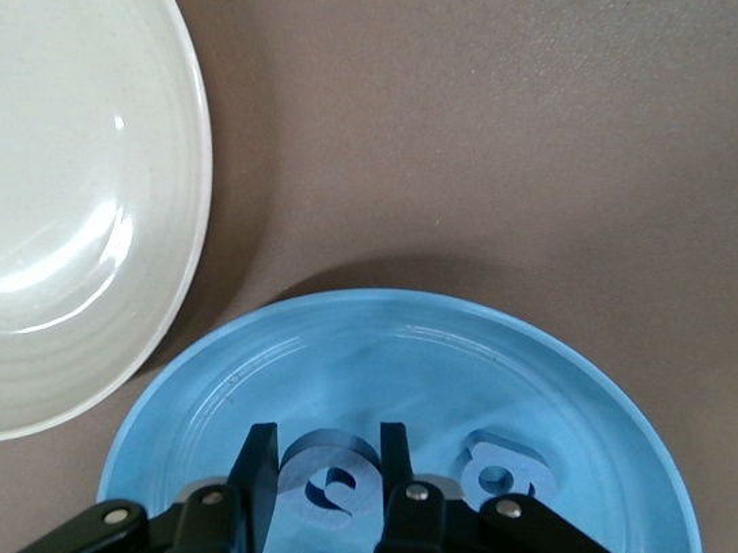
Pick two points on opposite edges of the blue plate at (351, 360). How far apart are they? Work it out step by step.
Real size ≈ 15.9 cm
Opposite edges: (152, 385), (669, 455)
Size in the image = sqrt((669 - 152)^2 + (455 - 385)^2) = 522 px
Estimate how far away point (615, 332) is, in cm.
17.6
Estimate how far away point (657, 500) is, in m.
0.17
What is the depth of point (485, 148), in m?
0.17
